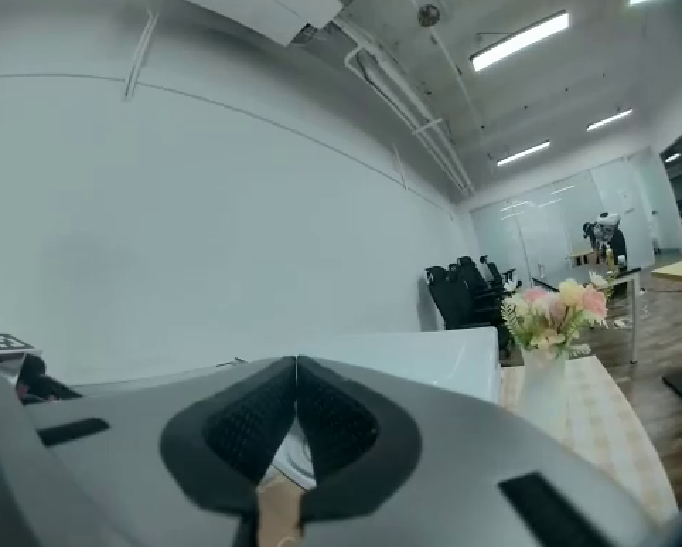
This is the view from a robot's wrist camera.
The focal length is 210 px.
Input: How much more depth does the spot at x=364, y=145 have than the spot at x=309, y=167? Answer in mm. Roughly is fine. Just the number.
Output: 656
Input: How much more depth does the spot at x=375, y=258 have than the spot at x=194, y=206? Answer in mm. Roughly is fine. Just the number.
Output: 928
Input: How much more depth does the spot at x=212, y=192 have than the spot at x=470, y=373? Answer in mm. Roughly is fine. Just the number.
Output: 492
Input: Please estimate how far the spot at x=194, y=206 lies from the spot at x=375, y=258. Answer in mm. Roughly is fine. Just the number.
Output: 1232
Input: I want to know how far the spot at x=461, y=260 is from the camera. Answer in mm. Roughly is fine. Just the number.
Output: 3637
